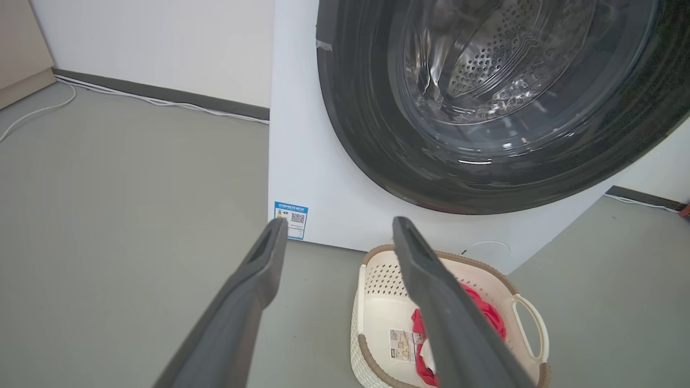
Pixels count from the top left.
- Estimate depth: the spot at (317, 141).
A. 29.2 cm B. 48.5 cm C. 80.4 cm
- B
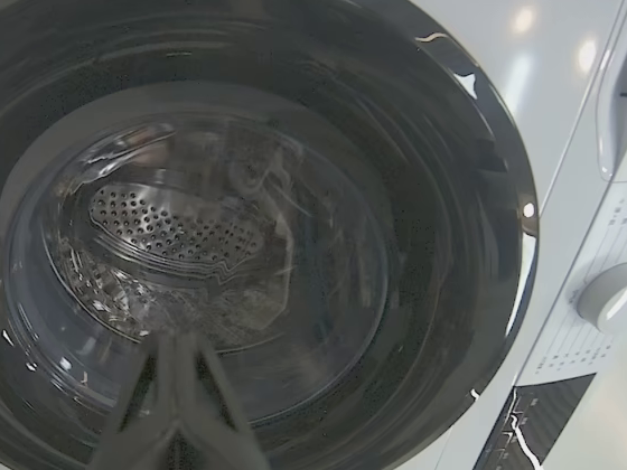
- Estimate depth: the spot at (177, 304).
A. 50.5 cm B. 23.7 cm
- A
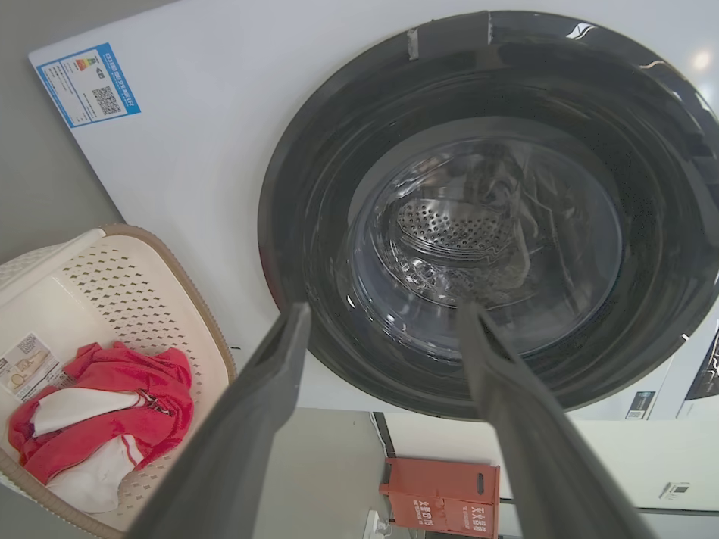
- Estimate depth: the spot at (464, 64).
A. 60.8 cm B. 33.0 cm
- B
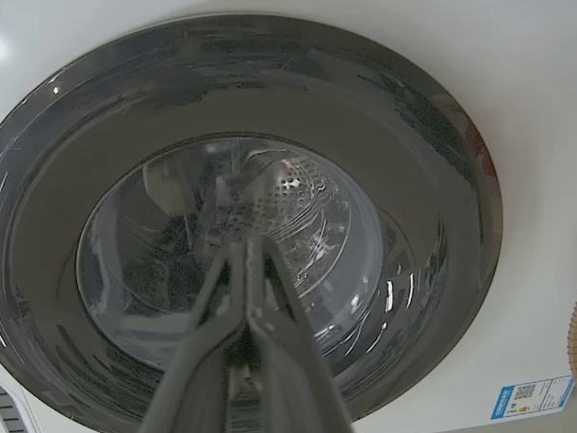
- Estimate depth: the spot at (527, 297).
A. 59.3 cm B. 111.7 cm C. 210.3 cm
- A
